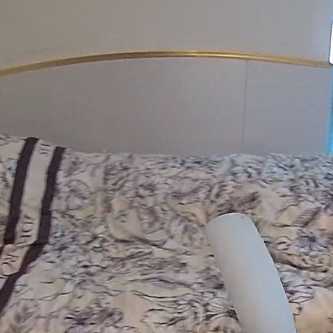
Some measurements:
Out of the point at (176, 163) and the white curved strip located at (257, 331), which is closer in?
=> The white curved strip located at (257, 331)
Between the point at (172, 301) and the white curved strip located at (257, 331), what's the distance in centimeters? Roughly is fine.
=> Approximately 53 centimetres
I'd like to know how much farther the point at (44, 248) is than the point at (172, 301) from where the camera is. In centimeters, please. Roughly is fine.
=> Approximately 24 centimetres
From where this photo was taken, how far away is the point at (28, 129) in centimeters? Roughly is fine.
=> Approximately 134 centimetres
